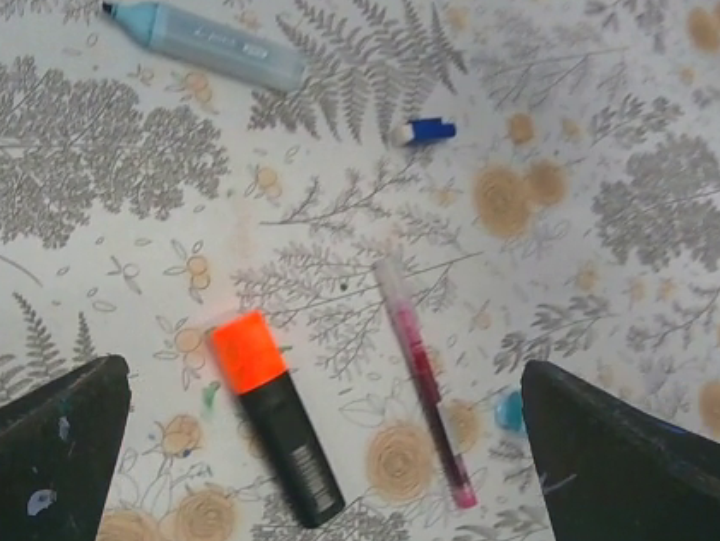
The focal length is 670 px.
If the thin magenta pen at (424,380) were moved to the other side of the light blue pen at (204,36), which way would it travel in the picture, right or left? left
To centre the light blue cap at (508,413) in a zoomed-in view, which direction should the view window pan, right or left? right
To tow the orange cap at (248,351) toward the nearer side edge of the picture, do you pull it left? yes
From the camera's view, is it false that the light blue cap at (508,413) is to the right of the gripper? no
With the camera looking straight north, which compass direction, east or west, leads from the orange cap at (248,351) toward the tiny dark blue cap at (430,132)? east
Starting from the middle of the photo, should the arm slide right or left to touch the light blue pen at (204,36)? left
